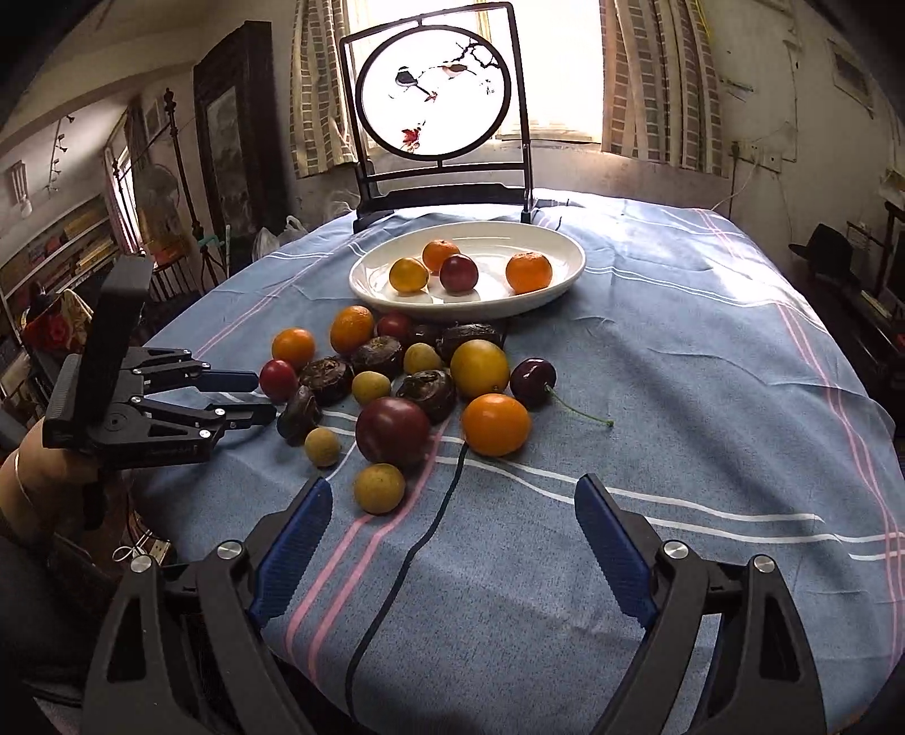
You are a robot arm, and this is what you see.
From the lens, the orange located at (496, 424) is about 178 millimeters away.
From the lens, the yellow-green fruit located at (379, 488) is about 162 millimeters away.
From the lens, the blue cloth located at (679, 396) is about 194 millimeters away.
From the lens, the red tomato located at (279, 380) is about 244 millimeters away.
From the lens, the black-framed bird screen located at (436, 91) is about 479 millimeters away.
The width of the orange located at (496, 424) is 38 millimeters.
